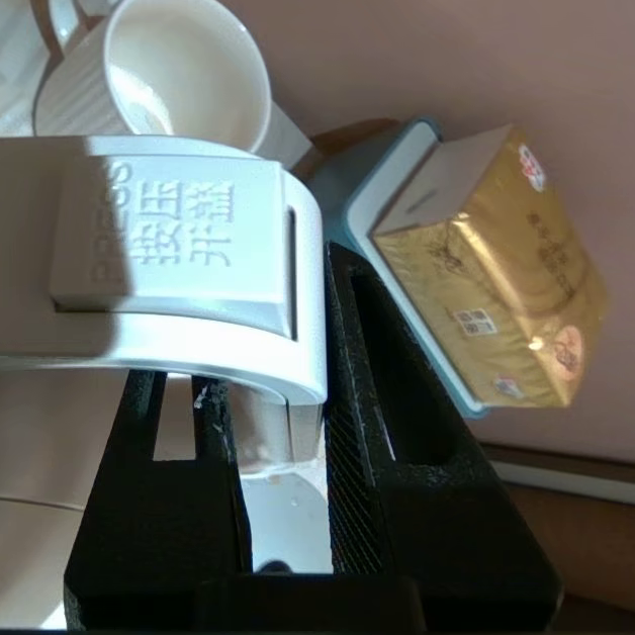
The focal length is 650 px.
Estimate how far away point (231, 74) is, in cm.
32.9
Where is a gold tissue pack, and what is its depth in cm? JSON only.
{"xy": [491, 267], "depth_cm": 32.8}
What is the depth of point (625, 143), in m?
0.36
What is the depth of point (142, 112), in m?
0.36
